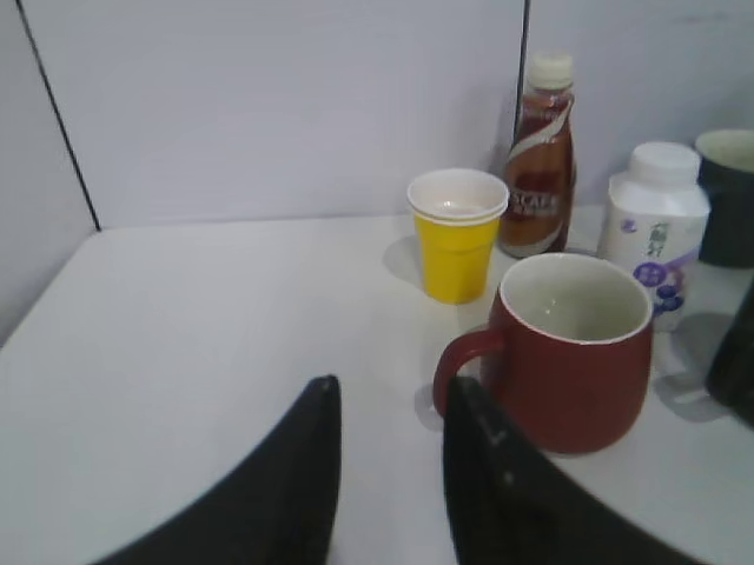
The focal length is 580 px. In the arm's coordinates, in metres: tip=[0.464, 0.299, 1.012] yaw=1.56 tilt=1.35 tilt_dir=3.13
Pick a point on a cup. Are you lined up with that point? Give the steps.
Cup: pixel (563, 346)
Where the gripper would land if lowered straight down: below the picture
Offset right in the picture ≈ 0.086 m
Offset up in the picture ≈ 0.129 m
Picture right, in the arm's axes = (cos(yaw), sin(yaw)) = (cos(1.56), sin(1.56)) = (0.011, 1.000)
Picture up, in the arm's axes = (-sin(yaw), cos(yaw)) = (-1.000, 0.011)
Move = offset right · picture right + offset up · picture up = 0.086 · (0.011, 1.000) + 0.129 · (-1.000, 0.011) = (-0.128, 0.087) m
Target = tip + move = (0.464, 0.299) + (-0.128, 0.087) = (0.336, 0.386) m
Length of the move = √((-0.128)² + 0.087²) = 0.155 m
Lined up (within 0.02 m)? 0.155 ≥ 0.02, so no
